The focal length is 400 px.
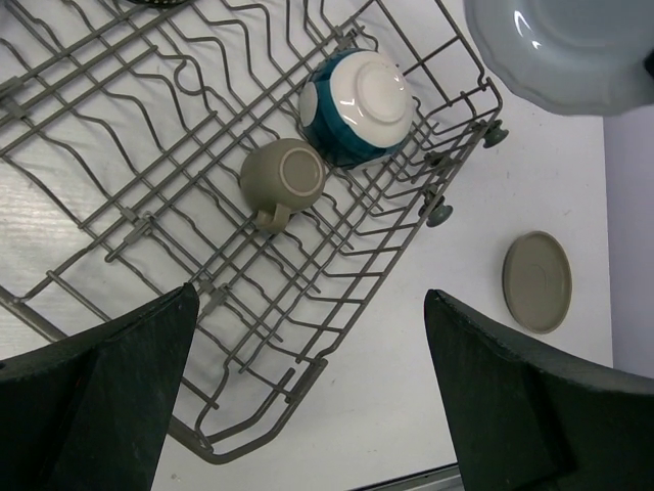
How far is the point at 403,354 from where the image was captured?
44.8cm

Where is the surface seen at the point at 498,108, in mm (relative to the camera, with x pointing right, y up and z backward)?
(181, 146, -416)

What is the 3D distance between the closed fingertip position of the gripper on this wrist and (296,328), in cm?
24.6

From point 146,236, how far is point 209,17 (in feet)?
0.69

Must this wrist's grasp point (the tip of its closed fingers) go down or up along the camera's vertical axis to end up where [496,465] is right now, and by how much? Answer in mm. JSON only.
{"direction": "down", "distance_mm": 30}

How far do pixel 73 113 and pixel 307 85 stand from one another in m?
0.20

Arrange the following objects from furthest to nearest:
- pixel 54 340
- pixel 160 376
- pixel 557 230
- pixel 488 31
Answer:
pixel 557 230
pixel 488 31
pixel 54 340
pixel 160 376

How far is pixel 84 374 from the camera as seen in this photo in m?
0.08

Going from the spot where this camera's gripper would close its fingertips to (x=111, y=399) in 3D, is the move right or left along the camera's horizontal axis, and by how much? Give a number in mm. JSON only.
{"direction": "left", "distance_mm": 43}

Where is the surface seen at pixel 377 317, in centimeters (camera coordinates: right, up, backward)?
(5.7, -7.5, -43.4)

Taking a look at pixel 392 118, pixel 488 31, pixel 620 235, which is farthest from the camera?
pixel 620 235

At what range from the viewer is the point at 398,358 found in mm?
444

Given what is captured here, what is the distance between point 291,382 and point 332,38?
359mm

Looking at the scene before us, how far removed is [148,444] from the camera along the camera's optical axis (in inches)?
4.33

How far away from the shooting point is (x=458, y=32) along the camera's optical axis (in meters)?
0.40

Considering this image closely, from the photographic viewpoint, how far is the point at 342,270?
41.7 centimetres

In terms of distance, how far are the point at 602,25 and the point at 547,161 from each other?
1.427 ft

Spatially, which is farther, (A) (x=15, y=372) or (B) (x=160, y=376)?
(B) (x=160, y=376)

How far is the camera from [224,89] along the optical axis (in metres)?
0.37

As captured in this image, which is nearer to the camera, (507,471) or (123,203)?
(507,471)

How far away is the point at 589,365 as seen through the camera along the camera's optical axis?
0.08m

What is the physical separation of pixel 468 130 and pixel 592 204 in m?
0.37

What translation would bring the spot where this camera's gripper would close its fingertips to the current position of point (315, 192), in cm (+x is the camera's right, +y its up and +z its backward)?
(-0.3, 6.4, -18.6)

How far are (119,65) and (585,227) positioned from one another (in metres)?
0.69

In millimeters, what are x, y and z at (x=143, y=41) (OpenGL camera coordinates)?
(-153, 174, -334)

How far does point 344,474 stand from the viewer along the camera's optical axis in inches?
15.82

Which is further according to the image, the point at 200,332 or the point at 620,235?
the point at 620,235
